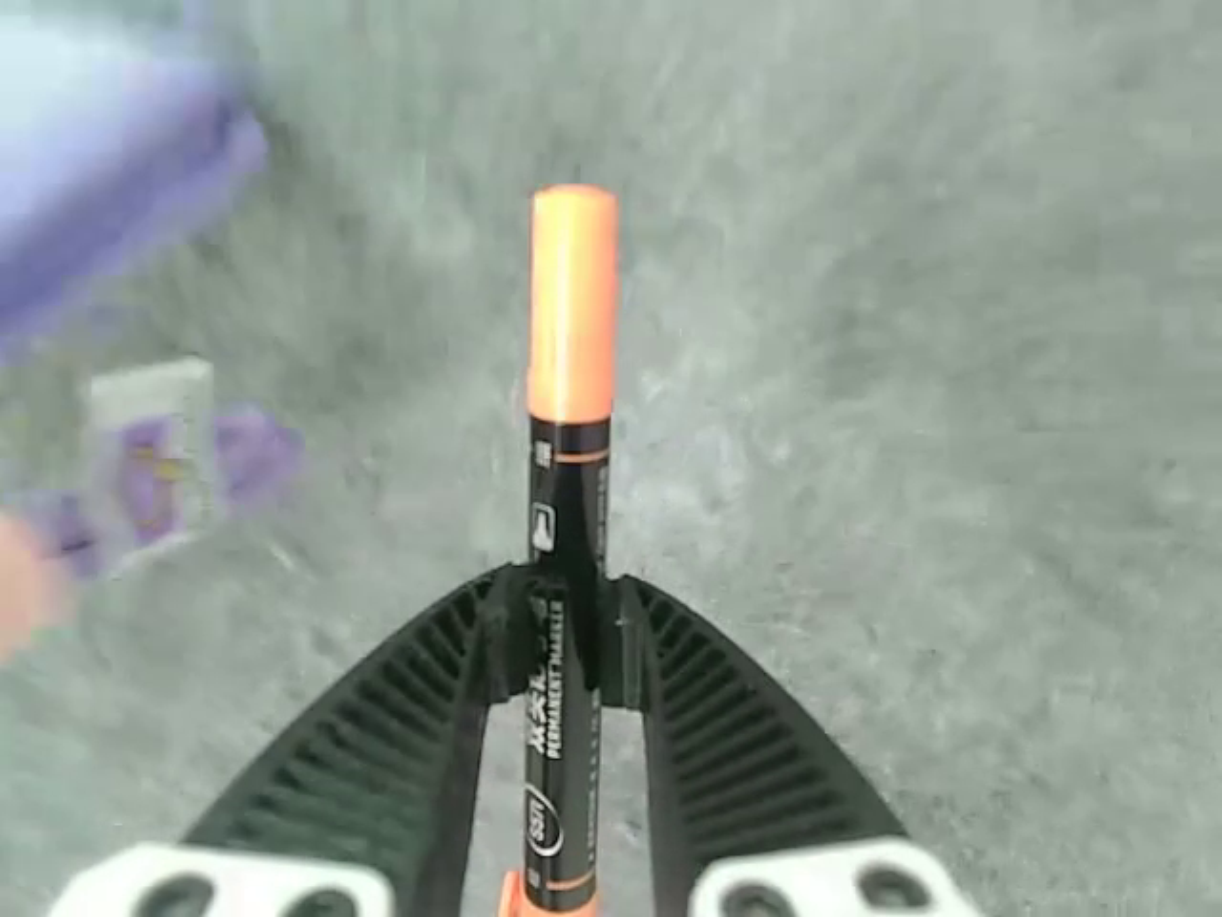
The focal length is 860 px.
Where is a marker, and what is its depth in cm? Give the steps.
Location: (571, 381)
Edge pixels: (530, 550), (604, 552)
Size in the image = sqrt((604 - 530)^2 + (552 - 550)^2) = 74 px
Physical size: about 1.1 cm
Distance from the camera = focal length * physical size / size in the image = 860 * 1.1 / 74 = 12.8 cm
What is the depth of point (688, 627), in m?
0.120
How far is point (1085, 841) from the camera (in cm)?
26.4
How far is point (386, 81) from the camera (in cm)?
19.6
